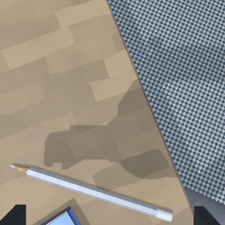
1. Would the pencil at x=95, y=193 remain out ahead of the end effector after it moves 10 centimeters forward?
No
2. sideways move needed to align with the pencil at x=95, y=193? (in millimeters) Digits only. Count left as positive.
+12
